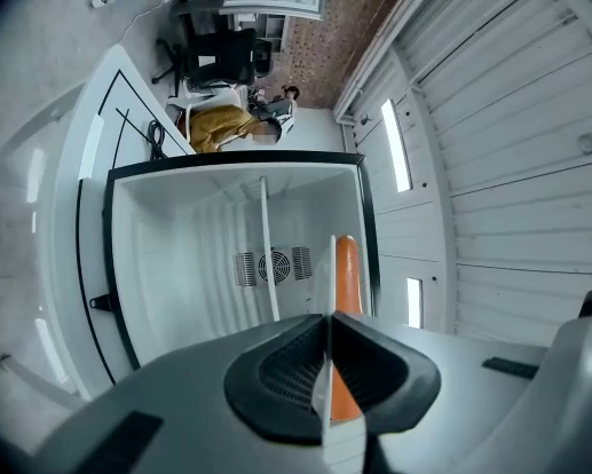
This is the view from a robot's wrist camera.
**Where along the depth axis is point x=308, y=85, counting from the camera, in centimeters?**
About 258.8 centimeters

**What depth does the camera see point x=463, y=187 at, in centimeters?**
About 119.3 centimeters

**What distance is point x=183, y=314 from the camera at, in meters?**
About 0.391 meters

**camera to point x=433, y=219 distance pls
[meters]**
About 1.639 meters

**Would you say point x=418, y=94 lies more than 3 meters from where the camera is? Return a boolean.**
False

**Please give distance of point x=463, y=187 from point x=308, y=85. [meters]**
About 3.117 meters

